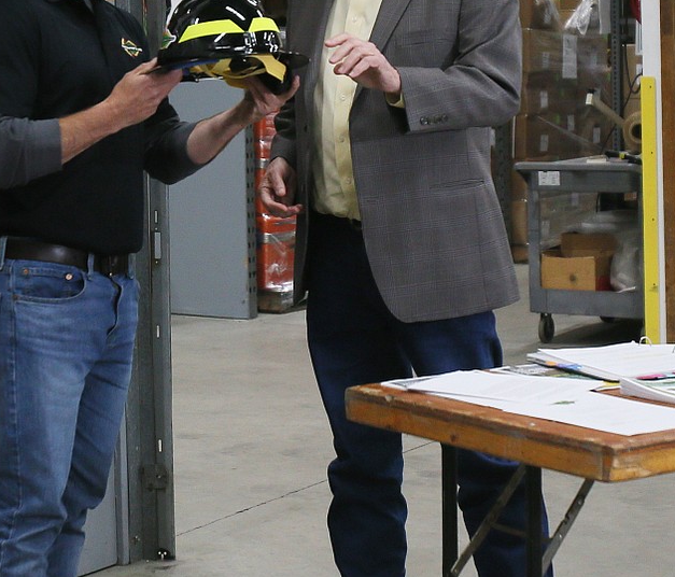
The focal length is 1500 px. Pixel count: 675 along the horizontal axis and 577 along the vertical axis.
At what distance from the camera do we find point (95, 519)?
3.59 m

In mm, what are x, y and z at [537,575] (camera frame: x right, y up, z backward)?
(279, -400, -2123)

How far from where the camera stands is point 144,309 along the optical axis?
3.65m

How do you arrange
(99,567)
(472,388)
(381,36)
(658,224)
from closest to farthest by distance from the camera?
(472,388) → (381,36) → (99,567) → (658,224)

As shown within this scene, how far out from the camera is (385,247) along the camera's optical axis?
262cm

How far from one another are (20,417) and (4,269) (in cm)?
24

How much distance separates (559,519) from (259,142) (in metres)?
3.44

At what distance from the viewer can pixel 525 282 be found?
828 centimetres

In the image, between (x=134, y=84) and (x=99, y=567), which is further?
(x=99, y=567)

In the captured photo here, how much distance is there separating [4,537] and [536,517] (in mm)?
869

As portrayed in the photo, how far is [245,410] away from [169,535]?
1622 mm

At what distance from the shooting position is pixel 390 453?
9.23 ft

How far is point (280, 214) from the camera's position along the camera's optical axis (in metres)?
2.86

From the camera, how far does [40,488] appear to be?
2395mm

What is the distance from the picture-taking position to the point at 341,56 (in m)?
2.39

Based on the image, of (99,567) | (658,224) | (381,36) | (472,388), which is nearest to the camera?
(472,388)

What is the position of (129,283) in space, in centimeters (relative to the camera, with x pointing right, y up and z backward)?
(-36, 1, -256)

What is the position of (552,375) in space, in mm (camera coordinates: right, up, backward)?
(329, -132, -2316)

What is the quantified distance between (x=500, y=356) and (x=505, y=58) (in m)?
0.55

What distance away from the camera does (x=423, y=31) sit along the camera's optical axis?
8.65 feet

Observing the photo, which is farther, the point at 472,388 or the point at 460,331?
the point at 460,331

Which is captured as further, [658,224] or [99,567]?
[658,224]

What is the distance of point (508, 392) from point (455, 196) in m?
0.58
